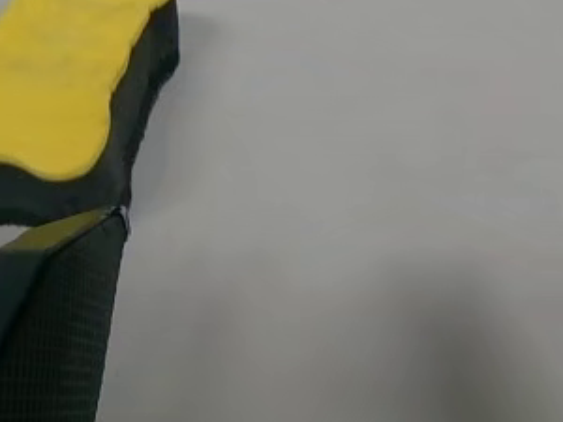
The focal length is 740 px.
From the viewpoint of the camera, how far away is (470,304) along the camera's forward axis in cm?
14.0

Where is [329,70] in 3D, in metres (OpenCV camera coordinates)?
(0.012, -0.036, 0.187)

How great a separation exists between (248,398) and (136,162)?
6.1cm

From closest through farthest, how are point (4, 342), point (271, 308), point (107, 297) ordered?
point (4, 342) < point (107, 297) < point (271, 308)

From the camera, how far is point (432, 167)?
16.6 cm

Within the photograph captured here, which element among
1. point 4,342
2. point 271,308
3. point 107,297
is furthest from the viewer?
point 271,308

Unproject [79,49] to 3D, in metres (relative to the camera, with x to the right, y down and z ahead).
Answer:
(-0.043, -0.034, 0.155)

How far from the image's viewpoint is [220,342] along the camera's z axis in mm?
130

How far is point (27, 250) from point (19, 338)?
0.014 meters

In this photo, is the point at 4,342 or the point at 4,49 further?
the point at 4,49

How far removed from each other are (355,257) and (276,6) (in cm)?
8.9

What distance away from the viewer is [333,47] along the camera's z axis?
7.62 inches

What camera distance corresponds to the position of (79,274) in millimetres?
85

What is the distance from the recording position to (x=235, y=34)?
193mm

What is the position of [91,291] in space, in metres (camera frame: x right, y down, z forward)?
(-0.023, 0.009, 0.089)

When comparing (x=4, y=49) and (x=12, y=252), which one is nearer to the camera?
(x=12, y=252)

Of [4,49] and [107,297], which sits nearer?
[107,297]

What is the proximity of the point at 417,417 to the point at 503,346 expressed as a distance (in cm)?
2.2

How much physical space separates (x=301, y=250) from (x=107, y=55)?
0.058 meters

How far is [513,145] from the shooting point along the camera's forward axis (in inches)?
6.83

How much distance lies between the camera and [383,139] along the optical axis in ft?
0.564

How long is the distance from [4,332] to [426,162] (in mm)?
118

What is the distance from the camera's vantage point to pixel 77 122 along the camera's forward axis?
14.1 cm
